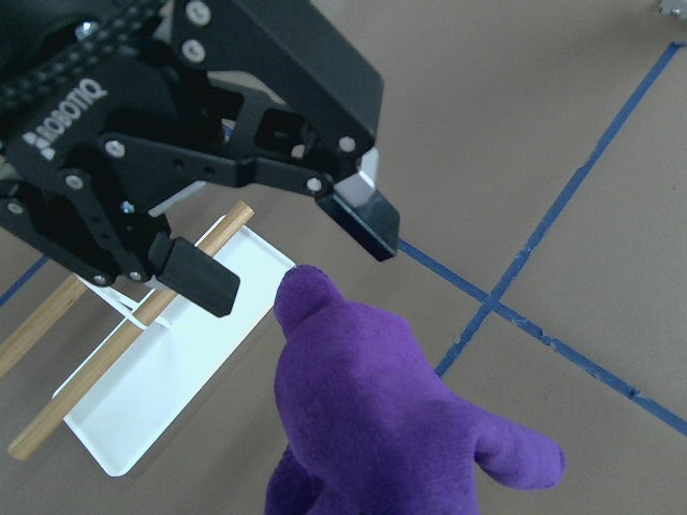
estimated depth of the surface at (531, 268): 440 millimeters.
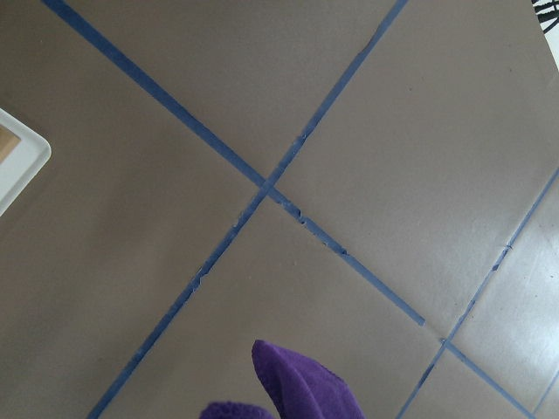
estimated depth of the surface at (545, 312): 727 millimeters.
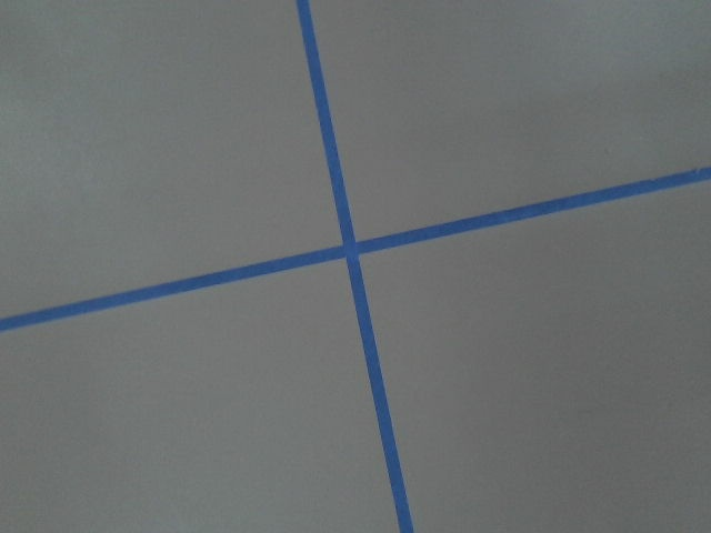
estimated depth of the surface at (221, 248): 401 millimeters.
